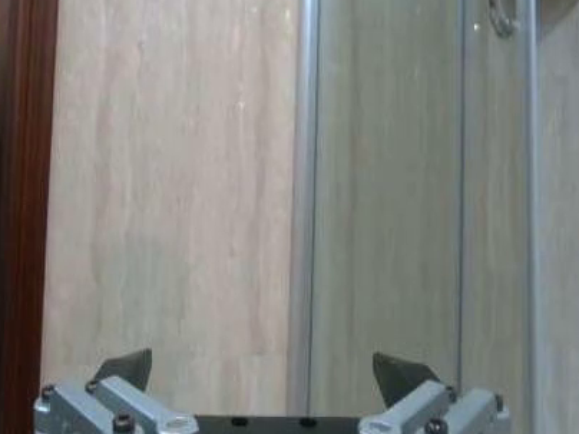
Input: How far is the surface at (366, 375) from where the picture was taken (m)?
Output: approx. 0.832 m
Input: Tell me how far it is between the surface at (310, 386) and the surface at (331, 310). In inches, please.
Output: approx. 5.0 in
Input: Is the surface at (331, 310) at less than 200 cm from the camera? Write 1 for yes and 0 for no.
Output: 1
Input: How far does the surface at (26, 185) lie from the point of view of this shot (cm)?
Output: approx. 70.4 cm
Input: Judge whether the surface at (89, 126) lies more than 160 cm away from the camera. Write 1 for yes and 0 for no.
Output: 0
